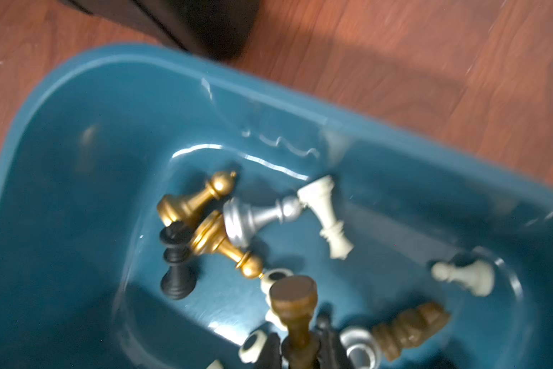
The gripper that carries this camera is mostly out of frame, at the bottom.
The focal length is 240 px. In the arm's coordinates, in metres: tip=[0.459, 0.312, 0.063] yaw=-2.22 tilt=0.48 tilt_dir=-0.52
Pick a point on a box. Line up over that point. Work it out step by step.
Box: pixel (84, 147)
Where the gripper would land: (307, 348)
Error right in the picture ~ -0.097 m
Error up in the picture ~ 0.076 m
Picture right, in the arm's axes = (cos(yaw), sin(yaw)) = (cos(-2.22), sin(-2.22)) = (-0.605, -0.797)
Picture up, in the arm's axes = (-sin(yaw), cos(yaw)) = (0.797, -0.605)
Move = error right * picture right + error up * picture up = -0.097 * (-0.605, -0.797) + 0.076 * (0.797, -0.605) = (0.119, 0.031) m
Target = tip + move = (0.459, 0.312) + (0.119, 0.031) = (0.578, 0.343) m
Length of the move = sqrt(0.119**2 + 0.031**2) = 0.123 m
Already lined up (within 0.02 m)? 0.123 >= 0.02, so no
